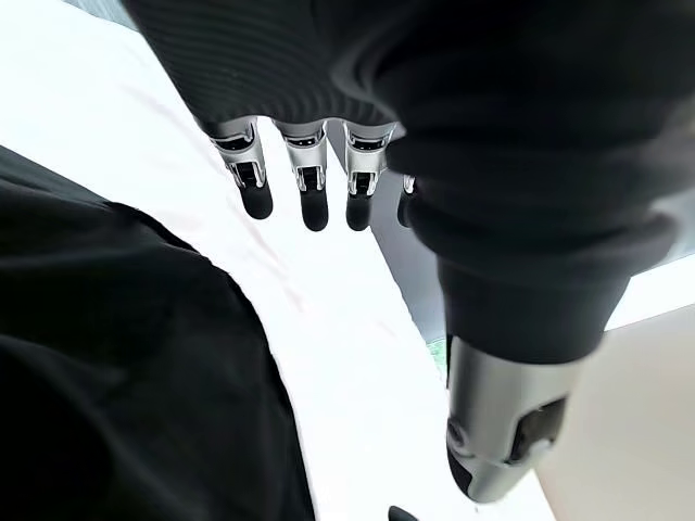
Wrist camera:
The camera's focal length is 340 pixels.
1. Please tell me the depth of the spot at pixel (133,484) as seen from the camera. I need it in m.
0.131 metres
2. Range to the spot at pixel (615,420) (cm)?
121.7 centimetres
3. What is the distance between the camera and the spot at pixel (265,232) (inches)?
16.6 inches
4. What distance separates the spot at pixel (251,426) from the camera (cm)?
19.7 centimetres
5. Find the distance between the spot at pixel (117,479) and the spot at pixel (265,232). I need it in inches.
12.7 inches
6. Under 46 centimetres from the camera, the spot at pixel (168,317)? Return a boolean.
True
